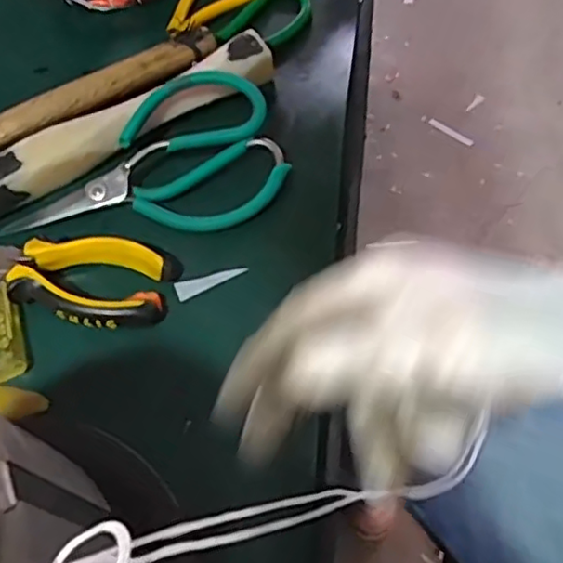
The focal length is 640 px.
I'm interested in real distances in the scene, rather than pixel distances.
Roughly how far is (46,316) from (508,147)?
50.45 inches

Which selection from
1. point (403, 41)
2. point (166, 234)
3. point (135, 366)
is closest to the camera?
point (135, 366)

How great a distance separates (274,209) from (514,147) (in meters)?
1.194

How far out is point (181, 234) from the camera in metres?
0.400

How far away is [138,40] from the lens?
1.684ft

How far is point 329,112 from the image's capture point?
1.431 ft

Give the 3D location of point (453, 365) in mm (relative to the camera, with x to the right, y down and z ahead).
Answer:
(69, 32, 259)

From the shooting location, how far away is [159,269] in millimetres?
384

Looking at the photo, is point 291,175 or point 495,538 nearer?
point 291,175

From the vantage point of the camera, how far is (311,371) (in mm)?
269

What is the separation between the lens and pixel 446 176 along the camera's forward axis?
1.383 meters

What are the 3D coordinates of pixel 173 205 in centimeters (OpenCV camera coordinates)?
(-7.0, -5.1, 41.6)

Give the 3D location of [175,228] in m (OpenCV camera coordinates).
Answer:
(-0.066, -0.035, 0.401)

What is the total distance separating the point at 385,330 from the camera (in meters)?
0.258

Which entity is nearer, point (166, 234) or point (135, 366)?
point (135, 366)

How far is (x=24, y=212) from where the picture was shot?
0.422 meters

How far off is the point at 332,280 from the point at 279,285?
0.314ft

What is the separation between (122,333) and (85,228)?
82 mm

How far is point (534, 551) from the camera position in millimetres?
476

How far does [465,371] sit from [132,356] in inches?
7.45

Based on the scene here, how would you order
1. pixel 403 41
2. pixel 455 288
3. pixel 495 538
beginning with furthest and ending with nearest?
pixel 403 41 > pixel 495 538 > pixel 455 288

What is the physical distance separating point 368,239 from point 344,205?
930 mm

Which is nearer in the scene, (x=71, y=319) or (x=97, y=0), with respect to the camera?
(x=71, y=319)
